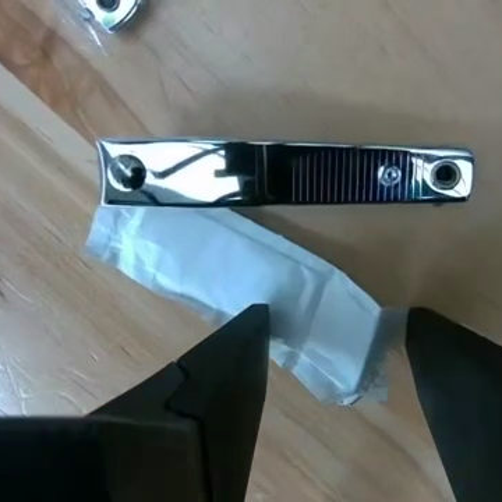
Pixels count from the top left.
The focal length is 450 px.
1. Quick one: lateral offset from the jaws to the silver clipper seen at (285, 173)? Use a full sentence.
In the left-right direction, the silver clipper seen at (285, 173) is displaced from the claw by 1.3 cm to the left.
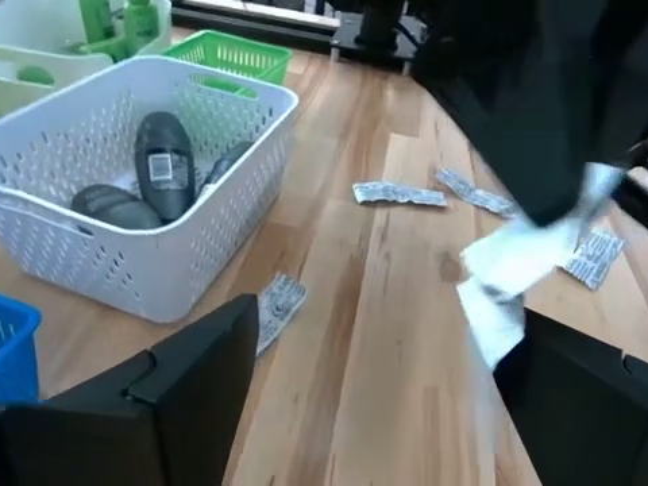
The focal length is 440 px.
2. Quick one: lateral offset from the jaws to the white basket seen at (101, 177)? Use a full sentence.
In the left-right direction, the white basket seen at (101, 177) is displaced from the claw by 19.7 cm to the left.
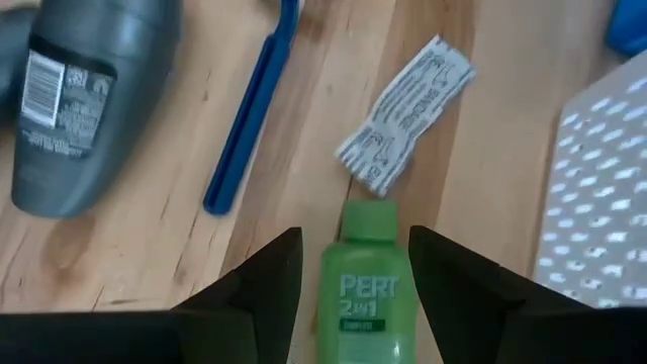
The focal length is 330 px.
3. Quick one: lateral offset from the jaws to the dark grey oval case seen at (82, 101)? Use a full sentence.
In the left-right direction, the dark grey oval case seen at (82, 101) is displaced from the claw by 10.1 cm to the left.
